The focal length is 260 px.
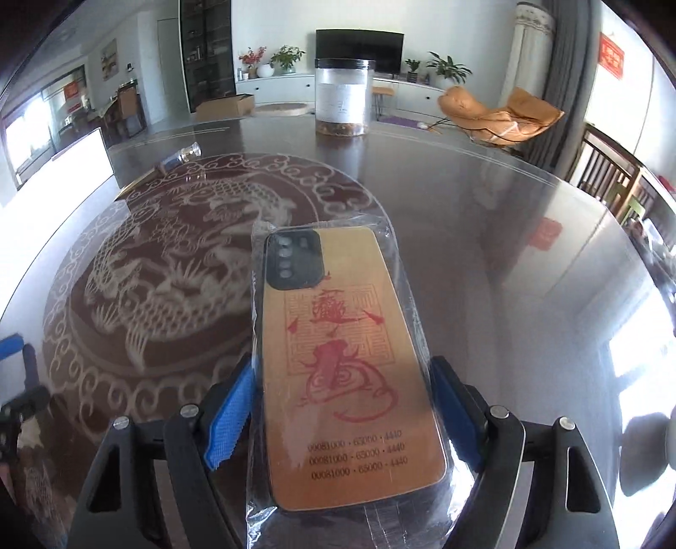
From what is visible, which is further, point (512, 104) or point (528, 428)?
point (512, 104)

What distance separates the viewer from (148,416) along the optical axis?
9.8cm

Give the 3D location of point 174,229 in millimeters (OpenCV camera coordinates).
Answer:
(-146, -53, 189)

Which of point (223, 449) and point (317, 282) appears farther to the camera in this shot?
point (317, 282)

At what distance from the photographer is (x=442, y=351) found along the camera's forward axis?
0.131 m

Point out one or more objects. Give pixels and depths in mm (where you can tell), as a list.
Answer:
- clear jar (344, 97)
- phone case (350, 362): 104 mm

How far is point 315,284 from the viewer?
131 millimetres

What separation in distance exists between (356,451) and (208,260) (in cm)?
15.4

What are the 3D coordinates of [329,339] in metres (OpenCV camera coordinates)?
(-0.006, 0.021, 0.111)

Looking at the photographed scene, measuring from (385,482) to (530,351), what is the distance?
0.398 feet

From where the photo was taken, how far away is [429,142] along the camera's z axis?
33.4 centimetres

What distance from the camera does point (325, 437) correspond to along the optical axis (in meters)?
0.084

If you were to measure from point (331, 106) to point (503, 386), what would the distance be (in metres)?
0.365

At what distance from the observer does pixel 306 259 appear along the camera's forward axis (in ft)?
0.471

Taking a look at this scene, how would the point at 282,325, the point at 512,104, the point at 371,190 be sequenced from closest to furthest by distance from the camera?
the point at 282,325, the point at 371,190, the point at 512,104

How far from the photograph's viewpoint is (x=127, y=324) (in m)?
0.130

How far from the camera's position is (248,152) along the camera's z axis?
28.8 cm

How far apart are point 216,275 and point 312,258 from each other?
68mm
